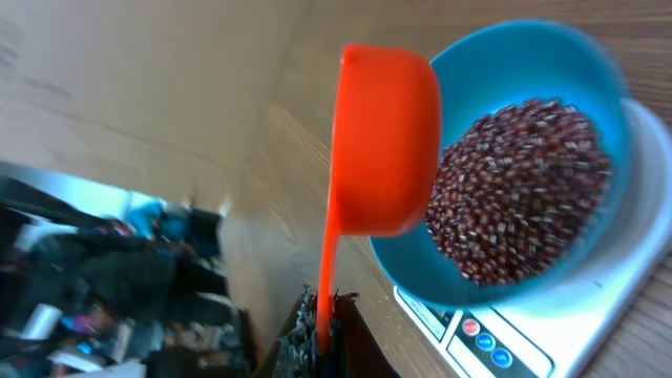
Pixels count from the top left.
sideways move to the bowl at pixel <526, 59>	right by 11.7 cm
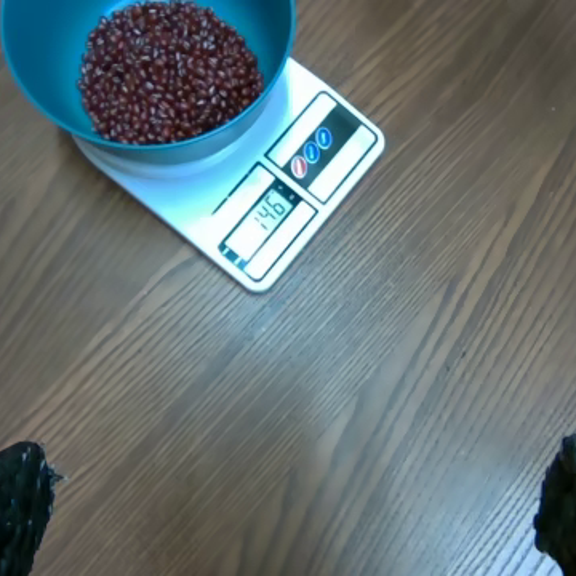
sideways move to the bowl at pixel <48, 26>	left by 16.0 cm
